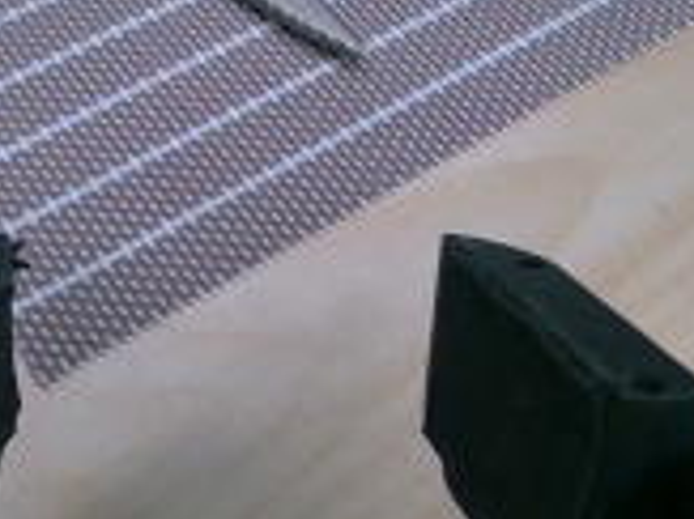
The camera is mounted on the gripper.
Is the surface at column 146, row 312 at less than 3.8 inches from the camera? Write 1 for yes and 0 for no. Answer: 0
Tell me if the surface at column 415, row 282 is farther away than the surface at column 636, row 448. Write 1 for yes and 0 for no. Answer: 1
What is the distance between the surface at column 125, row 159 and the surface at column 415, row 282, measured point to point? Answer: 2 inches
Compute the depth of the surface at column 581, row 367 in camera coordinates. Answer: 3 inches
i need the depth for the surface at column 683, row 99 Answer: 7 inches
How far off is the surface at column 436, row 189 from whoever took this picture? Answer: 6 inches
